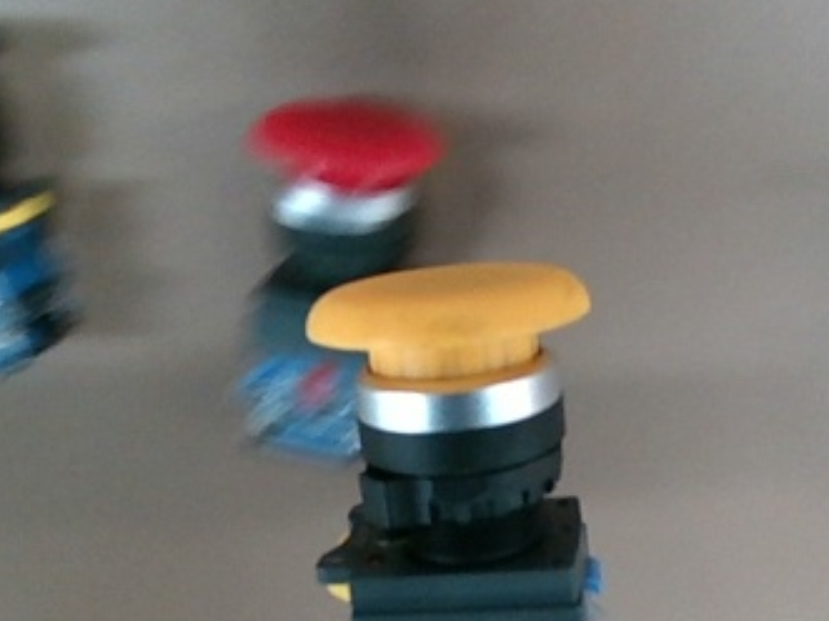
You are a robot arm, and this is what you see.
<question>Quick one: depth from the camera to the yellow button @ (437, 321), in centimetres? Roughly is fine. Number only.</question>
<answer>13</answer>
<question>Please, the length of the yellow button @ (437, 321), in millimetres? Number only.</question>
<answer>40</answer>
